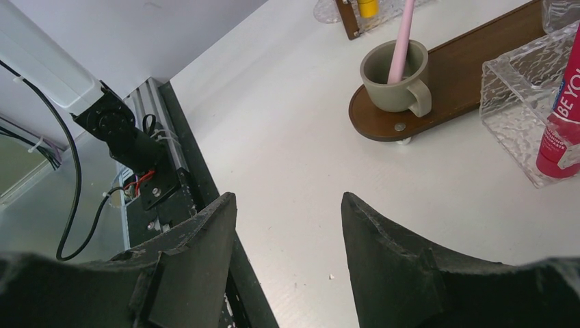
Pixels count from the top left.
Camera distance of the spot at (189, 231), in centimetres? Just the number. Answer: 9.3
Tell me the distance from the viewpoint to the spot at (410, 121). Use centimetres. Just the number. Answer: 31.3
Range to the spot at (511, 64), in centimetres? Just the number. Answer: 24.1
